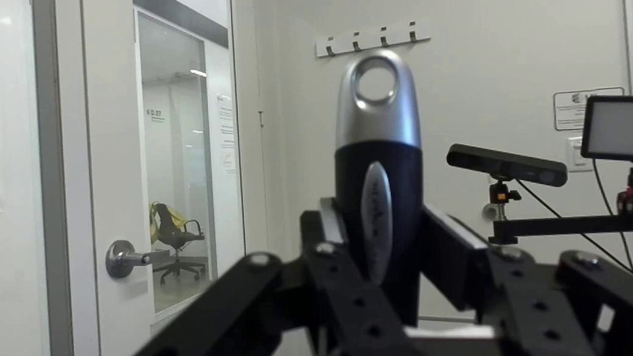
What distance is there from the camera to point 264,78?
2.07 meters

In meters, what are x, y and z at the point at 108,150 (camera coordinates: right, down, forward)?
(-0.477, -0.064, 1.005)

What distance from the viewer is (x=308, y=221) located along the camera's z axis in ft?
0.49

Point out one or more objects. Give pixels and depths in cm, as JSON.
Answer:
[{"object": "black ladle", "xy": [378, 195], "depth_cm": 14.8}]

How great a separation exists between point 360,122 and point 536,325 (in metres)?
0.08

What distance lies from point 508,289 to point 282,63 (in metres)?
2.03

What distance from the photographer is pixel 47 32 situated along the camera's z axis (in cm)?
105.1

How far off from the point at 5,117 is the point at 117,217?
2.585 feet

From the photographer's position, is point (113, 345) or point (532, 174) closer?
point (532, 174)

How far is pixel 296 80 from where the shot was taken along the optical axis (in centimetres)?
202.5

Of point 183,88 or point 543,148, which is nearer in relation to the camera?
point 543,148

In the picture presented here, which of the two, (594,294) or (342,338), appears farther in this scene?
(594,294)

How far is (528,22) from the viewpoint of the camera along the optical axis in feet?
5.52

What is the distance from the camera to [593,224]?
0.73 m

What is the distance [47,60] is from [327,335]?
3.910 feet

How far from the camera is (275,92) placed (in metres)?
2.06

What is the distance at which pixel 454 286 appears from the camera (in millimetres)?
138

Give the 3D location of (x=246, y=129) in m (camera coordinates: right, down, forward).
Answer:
(-0.303, -0.208, 1.905)
